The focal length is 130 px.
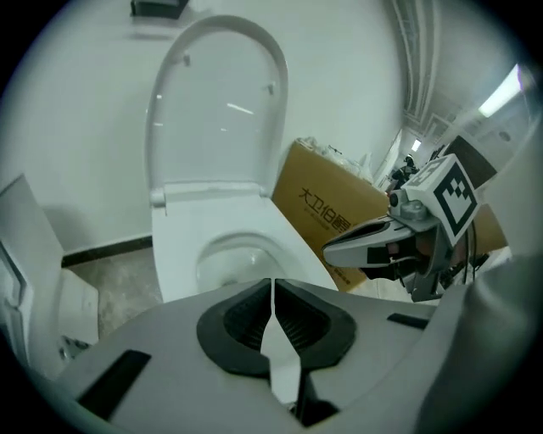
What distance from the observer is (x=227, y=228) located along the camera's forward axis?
0.977ft

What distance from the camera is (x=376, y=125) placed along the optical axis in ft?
4.051

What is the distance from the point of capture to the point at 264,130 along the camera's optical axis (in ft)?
1.226

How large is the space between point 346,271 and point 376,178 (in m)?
4.166

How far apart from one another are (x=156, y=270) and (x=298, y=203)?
2.344 feet

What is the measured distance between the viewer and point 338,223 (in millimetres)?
596

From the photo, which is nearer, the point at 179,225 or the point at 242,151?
the point at 179,225

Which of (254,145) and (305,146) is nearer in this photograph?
(254,145)

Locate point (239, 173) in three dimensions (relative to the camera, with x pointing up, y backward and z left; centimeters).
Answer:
(14.4, -41.4, 10.9)

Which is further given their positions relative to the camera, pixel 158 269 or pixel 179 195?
pixel 179 195

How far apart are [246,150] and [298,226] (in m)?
0.549

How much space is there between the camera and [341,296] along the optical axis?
0.067m

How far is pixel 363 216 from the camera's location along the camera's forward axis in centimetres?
50.0

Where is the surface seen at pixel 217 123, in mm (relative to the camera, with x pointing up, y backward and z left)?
(253, -290, 148)

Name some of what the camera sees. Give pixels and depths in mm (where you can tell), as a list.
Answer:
- wall (77, 109)
- toilet lid (218, 102): 259 mm

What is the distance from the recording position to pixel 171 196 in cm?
27.8

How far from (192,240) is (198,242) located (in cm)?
1.5

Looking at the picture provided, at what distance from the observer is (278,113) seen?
34.8cm
